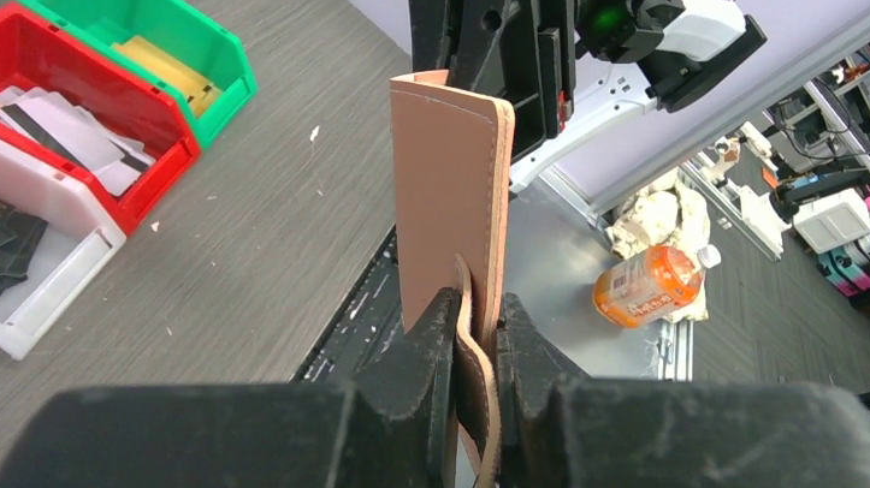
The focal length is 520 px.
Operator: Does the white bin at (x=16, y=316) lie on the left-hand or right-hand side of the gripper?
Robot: Left
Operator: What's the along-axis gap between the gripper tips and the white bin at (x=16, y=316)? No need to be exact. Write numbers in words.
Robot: Eleven centimetres
